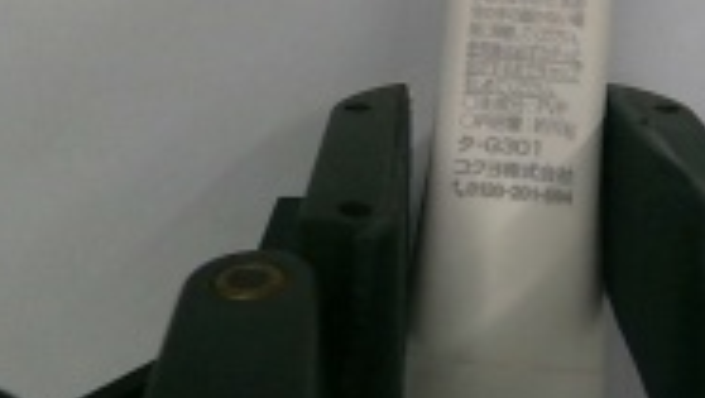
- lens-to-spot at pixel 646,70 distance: 10.9 cm.
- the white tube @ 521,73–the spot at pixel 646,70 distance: 3.2 cm.
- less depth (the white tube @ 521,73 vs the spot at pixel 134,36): The white tube @ 521,73.
